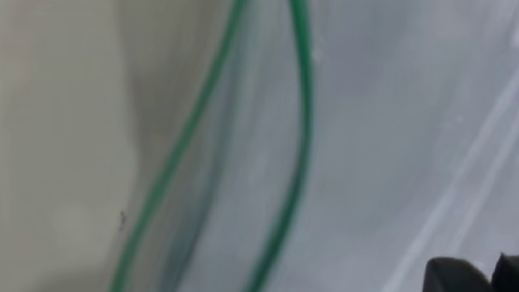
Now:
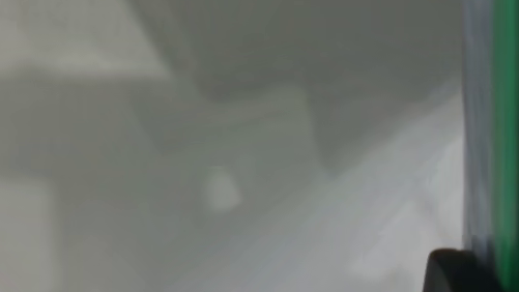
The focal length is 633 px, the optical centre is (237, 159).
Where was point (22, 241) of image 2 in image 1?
out of view
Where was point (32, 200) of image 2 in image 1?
out of view
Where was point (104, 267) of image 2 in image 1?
out of view
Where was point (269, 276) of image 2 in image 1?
out of view
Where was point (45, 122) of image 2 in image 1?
out of view
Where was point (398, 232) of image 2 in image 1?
out of view
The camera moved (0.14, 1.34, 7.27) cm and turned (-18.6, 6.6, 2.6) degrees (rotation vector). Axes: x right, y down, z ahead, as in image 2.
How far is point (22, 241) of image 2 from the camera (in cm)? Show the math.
Same point in image 1: out of view, so can't triangulate
Depth: about 19.4 cm
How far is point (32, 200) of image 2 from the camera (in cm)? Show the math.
Same point in image 1: out of view, so can't triangulate
Depth: about 19.3 cm
